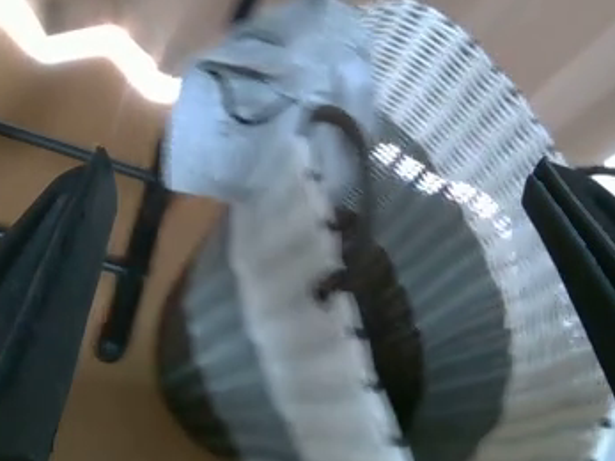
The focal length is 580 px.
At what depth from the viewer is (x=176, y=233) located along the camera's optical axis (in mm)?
809

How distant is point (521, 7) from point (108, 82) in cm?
60.9

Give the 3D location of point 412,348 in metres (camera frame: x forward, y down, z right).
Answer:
(0.756, 0.151, 0.134)

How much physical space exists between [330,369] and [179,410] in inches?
14.53

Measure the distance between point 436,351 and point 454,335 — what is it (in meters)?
0.037

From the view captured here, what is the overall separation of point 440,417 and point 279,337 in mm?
288

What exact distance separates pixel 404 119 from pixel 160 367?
427 millimetres

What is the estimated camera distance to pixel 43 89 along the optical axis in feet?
2.541

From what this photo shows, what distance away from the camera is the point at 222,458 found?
0.680 m

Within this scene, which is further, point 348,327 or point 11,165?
point 11,165

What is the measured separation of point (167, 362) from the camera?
2.256 ft

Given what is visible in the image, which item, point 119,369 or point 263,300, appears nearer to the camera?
point 263,300

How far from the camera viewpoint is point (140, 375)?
2.386 ft

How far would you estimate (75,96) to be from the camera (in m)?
0.792

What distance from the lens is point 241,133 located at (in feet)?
1.370

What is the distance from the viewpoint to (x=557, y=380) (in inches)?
20.67

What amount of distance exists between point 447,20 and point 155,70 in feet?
1.538

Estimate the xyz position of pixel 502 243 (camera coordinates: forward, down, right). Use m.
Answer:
(0.630, 0.014, 0.209)

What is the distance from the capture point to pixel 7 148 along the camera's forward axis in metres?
0.733

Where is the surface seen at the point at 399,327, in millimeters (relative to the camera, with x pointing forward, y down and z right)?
(775, 127, 121)

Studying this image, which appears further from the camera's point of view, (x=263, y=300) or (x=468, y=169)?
(x=468, y=169)
